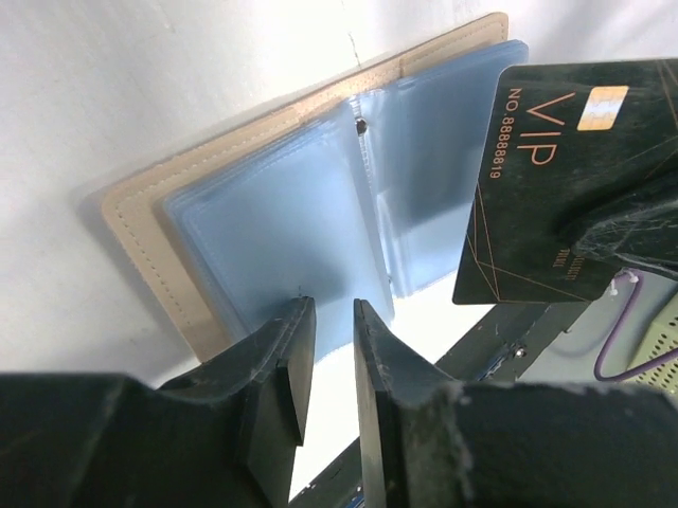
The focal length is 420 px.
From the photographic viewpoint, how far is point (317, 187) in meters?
0.131

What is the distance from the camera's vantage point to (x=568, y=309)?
0.361 metres

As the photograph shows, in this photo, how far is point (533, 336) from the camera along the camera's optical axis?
336 mm

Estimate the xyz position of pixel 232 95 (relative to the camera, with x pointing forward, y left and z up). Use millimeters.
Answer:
(111, 30, 44)

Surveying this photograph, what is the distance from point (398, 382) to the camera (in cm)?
7.4

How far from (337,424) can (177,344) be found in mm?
114

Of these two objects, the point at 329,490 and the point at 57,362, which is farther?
the point at 329,490

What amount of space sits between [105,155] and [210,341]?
0.066 m

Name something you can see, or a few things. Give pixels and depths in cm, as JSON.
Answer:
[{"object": "black card", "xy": [551, 180], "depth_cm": 11.6}]

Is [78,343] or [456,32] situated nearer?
[78,343]

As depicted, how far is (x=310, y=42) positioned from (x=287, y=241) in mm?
59

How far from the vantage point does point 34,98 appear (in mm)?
87

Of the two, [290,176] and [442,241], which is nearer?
[290,176]

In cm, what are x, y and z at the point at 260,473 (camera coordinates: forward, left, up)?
(7.0, 1.4, -3.7)

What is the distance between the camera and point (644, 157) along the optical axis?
108 millimetres

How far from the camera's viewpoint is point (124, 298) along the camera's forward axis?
0.385 ft

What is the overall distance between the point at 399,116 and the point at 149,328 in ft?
0.351

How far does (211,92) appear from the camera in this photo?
10.8 cm
